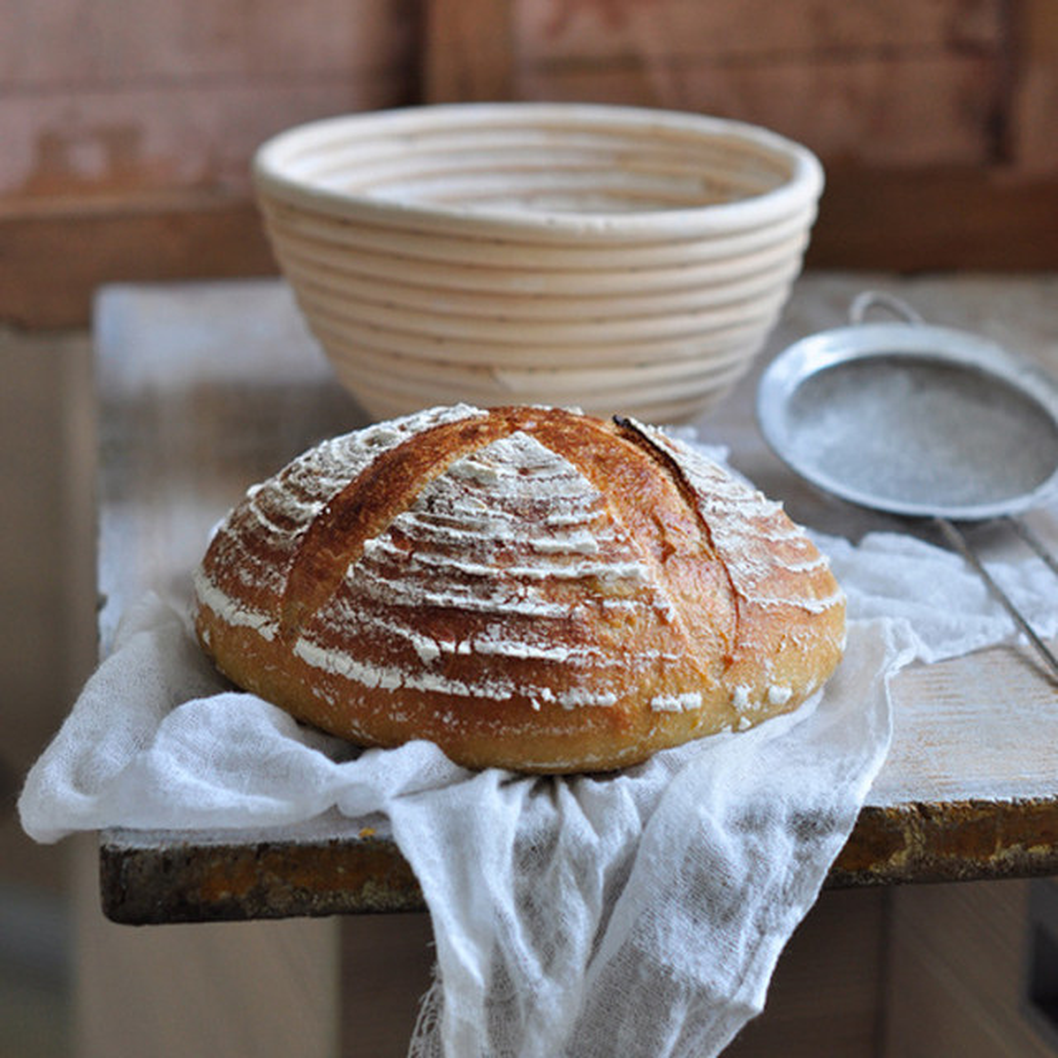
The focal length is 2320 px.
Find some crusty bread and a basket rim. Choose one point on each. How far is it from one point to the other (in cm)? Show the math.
Crusty bread: at (518, 589), depth ≈ 71.9 cm
Basket rim: at (539, 222), depth ≈ 86.9 cm
Offset across the image ≈ 13.4 cm
Depth offset = 86.9 − 71.9 = 15.0 cm
Straight-line distance = √(offset across the image² + depth offset²) = √(13.4² + 15.0²) = 20.1 cm
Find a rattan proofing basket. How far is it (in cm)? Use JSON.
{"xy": [538, 252], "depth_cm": 87.5}
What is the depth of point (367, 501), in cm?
74.8
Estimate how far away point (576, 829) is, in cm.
69.5
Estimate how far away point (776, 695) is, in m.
0.738
